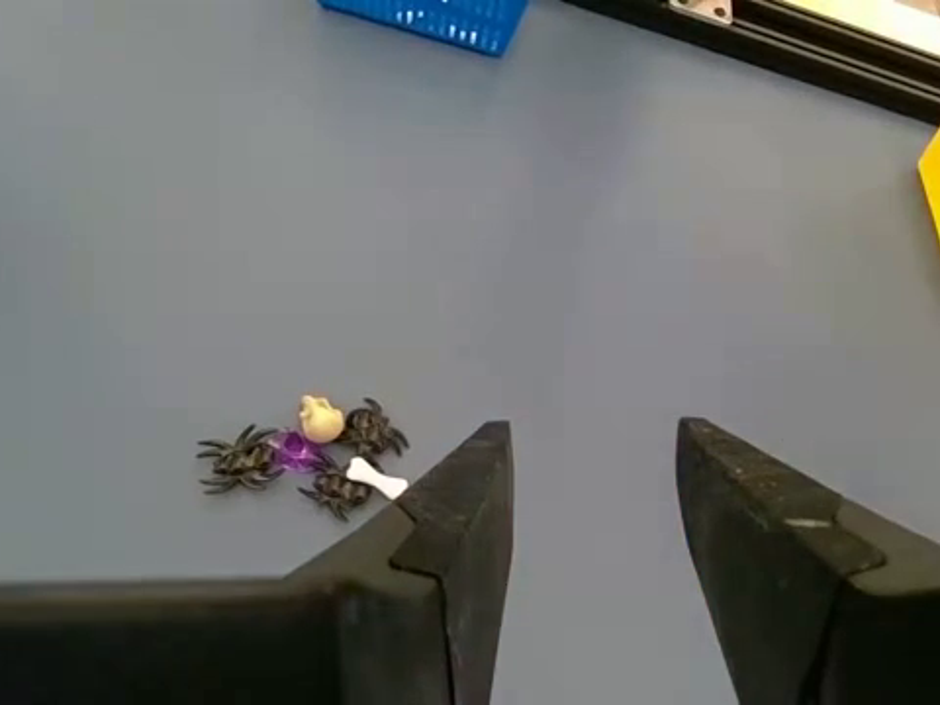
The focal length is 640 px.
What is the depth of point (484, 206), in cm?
35.3
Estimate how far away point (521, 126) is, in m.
0.396
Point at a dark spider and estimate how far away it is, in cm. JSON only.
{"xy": [369, 433], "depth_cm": 26.7}
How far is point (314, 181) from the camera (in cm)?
33.4
